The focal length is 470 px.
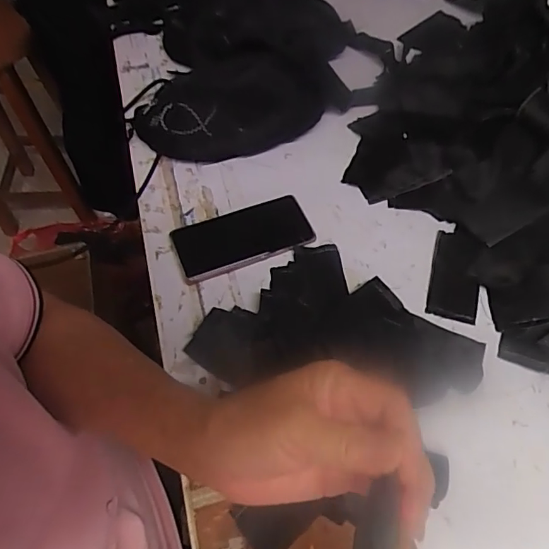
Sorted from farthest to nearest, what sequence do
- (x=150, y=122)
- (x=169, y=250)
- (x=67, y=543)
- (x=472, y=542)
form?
(x=150, y=122) → (x=169, y=250) → (x=472, y=542) → (x=67, y=543)

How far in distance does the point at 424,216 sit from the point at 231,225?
24.4 cm

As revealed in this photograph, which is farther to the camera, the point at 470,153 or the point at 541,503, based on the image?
the point at 470,153

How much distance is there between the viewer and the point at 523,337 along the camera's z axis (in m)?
0.503

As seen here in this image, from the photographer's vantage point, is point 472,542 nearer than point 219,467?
No

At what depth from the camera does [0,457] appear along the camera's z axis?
0.857ft

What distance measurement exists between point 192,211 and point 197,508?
340 mm

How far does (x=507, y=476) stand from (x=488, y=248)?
0.245 m

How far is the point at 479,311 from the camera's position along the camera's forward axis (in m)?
0.526

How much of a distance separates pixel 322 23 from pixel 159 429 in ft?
2.213

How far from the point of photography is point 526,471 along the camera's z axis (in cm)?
44.7

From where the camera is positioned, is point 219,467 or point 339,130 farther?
point 339,130

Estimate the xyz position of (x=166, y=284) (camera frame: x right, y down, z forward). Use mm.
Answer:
(-123, 12, 536)

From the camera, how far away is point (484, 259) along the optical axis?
0.544 metres

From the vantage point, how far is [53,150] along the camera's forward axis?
1276 millimetres

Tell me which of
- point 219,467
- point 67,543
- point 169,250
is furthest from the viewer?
point 169,250

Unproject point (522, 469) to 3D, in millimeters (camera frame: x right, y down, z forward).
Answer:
(236, 185, 448)

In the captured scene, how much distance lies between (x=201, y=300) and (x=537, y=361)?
0.362m

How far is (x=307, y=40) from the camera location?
686mm

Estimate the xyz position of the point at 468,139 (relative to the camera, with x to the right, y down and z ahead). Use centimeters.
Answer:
(25.4, -17.6, 61.7)

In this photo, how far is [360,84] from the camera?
0.733 meters

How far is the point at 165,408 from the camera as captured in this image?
26.1 centimetres

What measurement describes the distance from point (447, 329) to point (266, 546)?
28.7 cm
